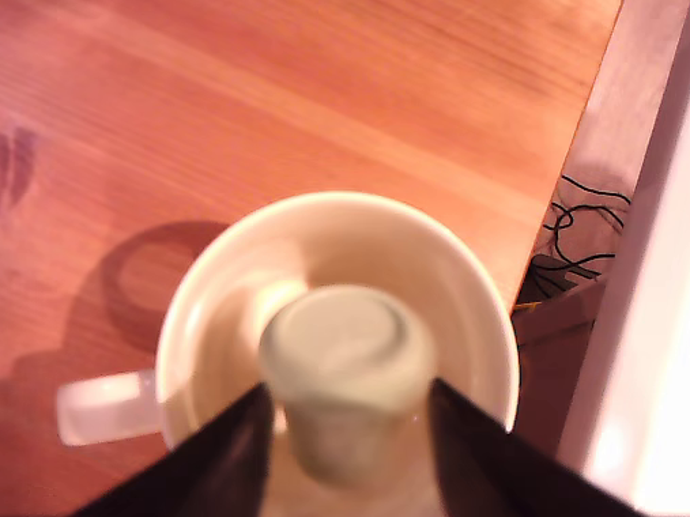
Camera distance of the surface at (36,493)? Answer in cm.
19.6 centimetres
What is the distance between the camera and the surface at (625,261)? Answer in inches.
9.4 inches
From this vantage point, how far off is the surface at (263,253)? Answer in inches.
6.1 inches
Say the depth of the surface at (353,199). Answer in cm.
14.3 centimetres
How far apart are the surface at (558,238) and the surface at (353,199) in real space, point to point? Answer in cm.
90.3 centimetres
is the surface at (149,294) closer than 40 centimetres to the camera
yes
